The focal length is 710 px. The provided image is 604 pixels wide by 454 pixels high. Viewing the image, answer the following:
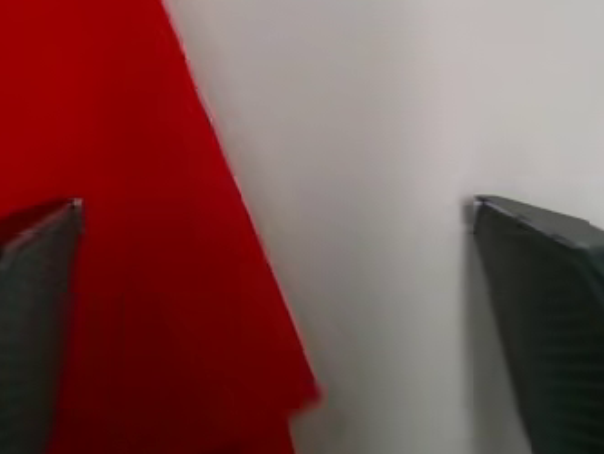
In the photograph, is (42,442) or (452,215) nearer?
(42,442)

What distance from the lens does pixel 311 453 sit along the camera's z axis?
0.094 m

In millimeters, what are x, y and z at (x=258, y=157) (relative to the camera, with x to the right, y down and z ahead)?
(-6, -10, 104)

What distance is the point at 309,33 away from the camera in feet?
0.362

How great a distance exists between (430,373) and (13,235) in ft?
0.199

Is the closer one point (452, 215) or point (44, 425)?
point (44, 425)

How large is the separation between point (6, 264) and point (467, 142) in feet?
0.224

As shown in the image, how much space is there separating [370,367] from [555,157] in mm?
41

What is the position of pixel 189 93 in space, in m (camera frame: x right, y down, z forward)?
(-0.016, -0.019, 0.100)

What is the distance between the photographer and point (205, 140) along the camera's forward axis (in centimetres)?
9.8

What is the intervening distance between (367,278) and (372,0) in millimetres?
43

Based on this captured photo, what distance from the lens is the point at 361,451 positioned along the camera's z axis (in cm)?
9.9

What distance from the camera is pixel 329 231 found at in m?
0.105

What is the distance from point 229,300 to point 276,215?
0.016m

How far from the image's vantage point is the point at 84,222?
0.093 meters

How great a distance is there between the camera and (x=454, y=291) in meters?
0.106

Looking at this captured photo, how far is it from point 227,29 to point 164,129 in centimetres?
2.2

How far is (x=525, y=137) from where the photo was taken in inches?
4.24

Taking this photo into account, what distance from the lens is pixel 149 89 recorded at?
9.8cm

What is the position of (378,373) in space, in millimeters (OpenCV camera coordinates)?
(10, 20, 102)
